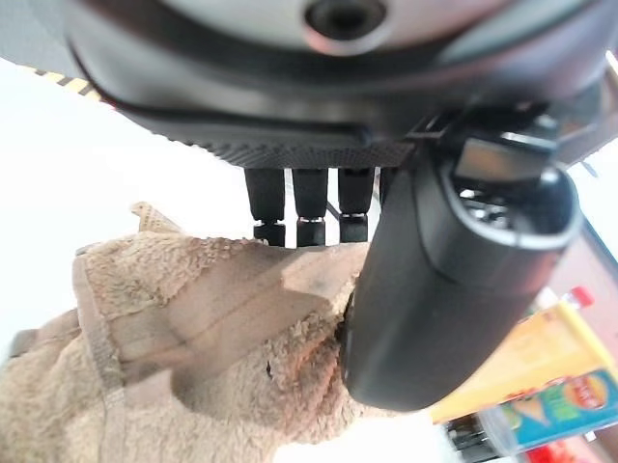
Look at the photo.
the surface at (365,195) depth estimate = 13.7 centimetres.
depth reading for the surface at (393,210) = 6.0 centimetres.
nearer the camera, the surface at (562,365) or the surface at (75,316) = The surface at (75,316).
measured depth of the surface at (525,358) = 28.2 centimetres.
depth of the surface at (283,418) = 10.7 centimetres.
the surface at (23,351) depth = 12.5 centimetres.
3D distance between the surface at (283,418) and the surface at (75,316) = 10.7 centimetres.
